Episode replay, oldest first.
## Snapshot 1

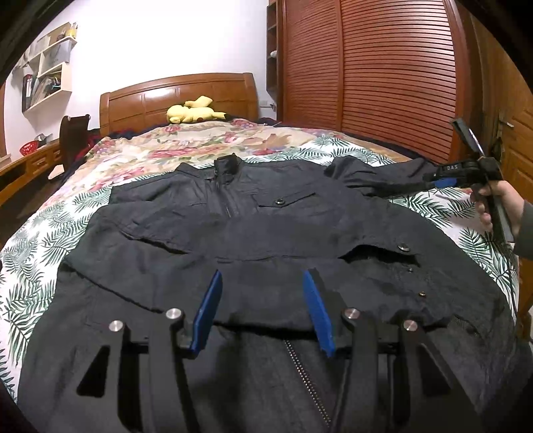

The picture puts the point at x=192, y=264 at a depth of 20.1 cm.
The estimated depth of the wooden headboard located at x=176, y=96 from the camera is 140.9 cm.
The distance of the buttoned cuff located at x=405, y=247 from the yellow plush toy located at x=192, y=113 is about 164.9 cm.
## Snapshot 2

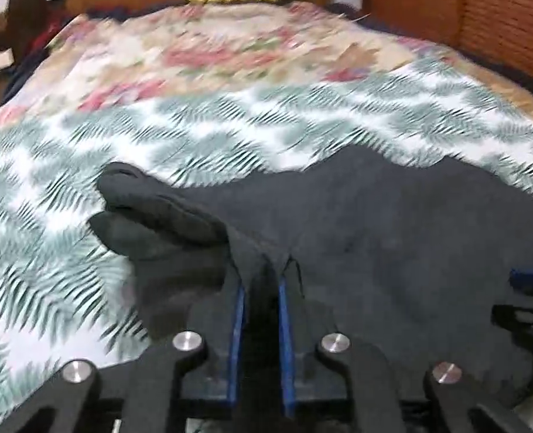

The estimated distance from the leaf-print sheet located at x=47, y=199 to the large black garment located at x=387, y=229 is 43.2 cm.
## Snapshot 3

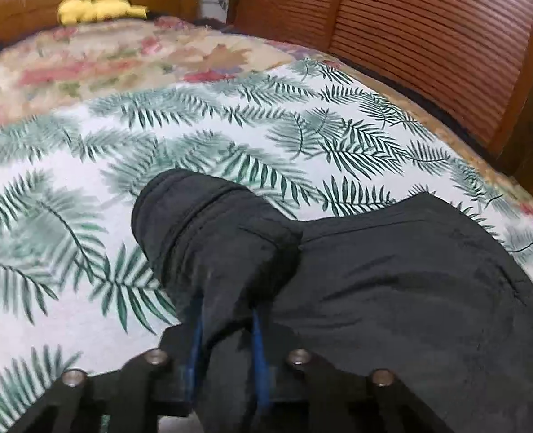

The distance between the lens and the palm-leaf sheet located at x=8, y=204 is 18.0 cm.
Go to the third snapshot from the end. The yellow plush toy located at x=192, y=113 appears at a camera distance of 138.0 cm.
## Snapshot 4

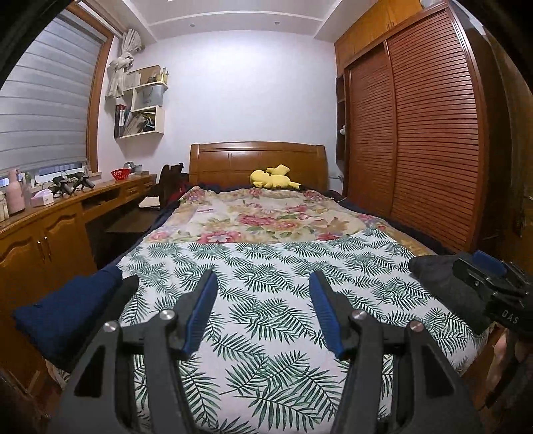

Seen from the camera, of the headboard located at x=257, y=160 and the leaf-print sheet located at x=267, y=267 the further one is the headboard.
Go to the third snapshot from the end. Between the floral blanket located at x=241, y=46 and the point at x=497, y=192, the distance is 97.8 cm.
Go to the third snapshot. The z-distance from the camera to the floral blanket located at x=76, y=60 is 60.8 cm.
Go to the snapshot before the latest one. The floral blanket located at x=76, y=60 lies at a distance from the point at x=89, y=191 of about 74.5 cm.
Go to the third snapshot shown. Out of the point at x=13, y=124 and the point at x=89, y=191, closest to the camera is the point at x=89, y=191.
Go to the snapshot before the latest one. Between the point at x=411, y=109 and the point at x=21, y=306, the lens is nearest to the point at x=21, y=306.
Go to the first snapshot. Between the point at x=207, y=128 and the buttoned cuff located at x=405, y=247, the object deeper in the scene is the point at x=207, y=128.
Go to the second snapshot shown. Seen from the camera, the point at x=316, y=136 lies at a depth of 57.5 cm.
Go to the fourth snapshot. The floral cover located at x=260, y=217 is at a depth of 132.7 cm.
